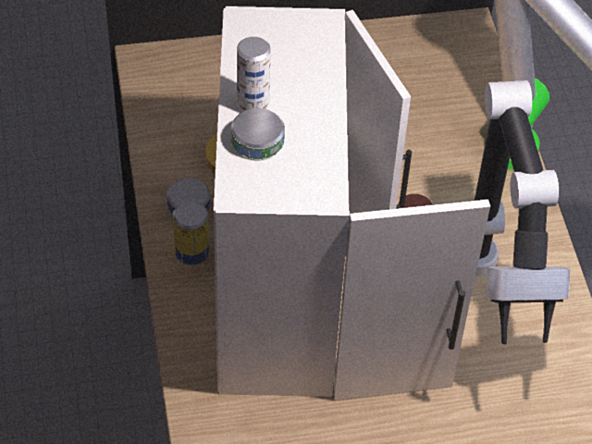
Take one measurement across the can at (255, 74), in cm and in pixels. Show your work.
Physical size ≈ 5.1 cm
Edges: (237, 74), (269, 74)
Size in pixels = 269 - 237 = 32 px
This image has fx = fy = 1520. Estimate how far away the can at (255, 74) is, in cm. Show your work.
Depth = focal length * physical size / size in pixels = 1520 * 5.1 / 32 = 242.2 cm
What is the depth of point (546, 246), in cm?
255.1
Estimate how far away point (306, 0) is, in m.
3.27
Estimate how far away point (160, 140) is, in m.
3.12
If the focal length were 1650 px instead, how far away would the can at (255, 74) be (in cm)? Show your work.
Depth = focal length * physical size / size in pixels = 1650 * 5.1 / 32 = 263.0 cm
